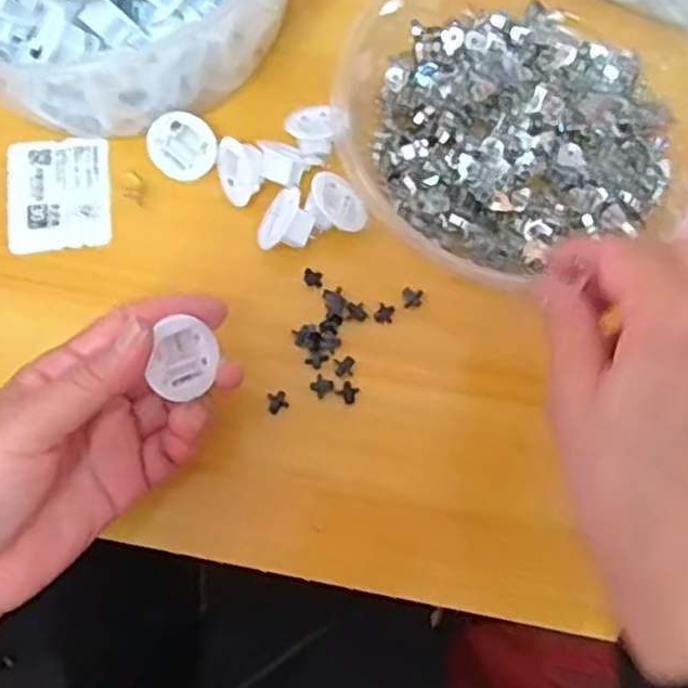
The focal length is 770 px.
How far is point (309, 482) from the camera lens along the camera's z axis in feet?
1.185

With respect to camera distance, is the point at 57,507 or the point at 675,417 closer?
the point at 675,417

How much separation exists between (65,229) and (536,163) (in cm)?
23.5

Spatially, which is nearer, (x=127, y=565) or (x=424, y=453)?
(x=424, y=453)

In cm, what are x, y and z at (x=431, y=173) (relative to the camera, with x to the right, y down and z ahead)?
(4.3, -8.4, 37.2)

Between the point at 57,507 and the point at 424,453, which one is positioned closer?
the point at 57,507

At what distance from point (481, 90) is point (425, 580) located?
23.9 cm

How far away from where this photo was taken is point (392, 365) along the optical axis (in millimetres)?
367

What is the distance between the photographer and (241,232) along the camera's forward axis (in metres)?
0.376

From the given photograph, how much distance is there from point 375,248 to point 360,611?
0.637 feet

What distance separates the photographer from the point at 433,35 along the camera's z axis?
39.1cm

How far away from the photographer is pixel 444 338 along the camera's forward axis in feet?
1.208

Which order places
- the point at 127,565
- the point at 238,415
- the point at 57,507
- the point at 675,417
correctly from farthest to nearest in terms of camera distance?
the point at 127,565, the point at 238,415, the point at 57,507, the point at 675,417

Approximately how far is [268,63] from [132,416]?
0.664 feet

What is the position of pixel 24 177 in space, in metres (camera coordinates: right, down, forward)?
(-0.158, -0.083, 0.382)

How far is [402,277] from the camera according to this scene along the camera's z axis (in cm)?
37.1

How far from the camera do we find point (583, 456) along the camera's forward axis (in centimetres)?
23.1

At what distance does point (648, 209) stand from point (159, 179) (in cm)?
24.1

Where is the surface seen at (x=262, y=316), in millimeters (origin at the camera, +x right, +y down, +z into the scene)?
(-38, -14, 368)

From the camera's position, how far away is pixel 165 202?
37.9 centimetres

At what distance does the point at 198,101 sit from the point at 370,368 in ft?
0.531

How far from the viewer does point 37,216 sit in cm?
37.9

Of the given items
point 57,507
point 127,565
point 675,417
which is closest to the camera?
point 675,417
